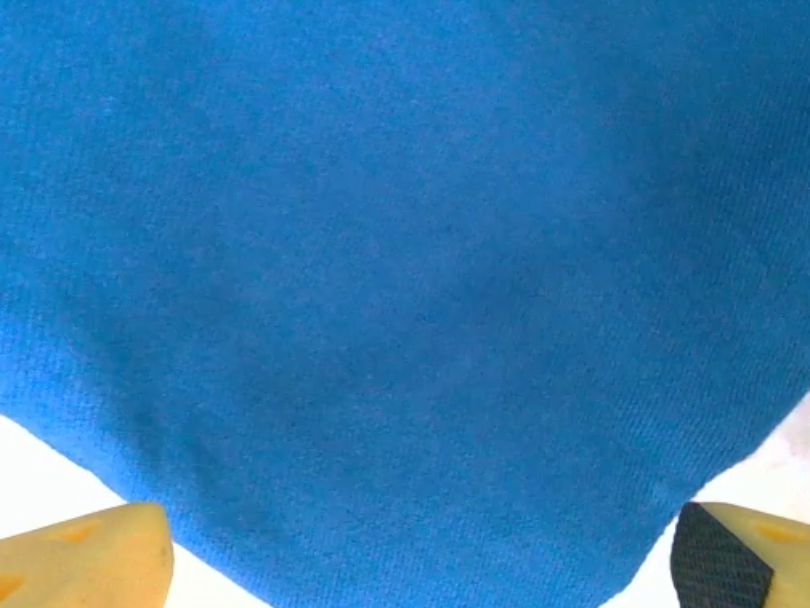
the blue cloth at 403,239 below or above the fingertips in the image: Above
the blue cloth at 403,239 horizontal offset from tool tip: Left 0.5cm
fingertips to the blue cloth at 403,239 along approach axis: 6.4cm
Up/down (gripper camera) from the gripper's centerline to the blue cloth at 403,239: Up
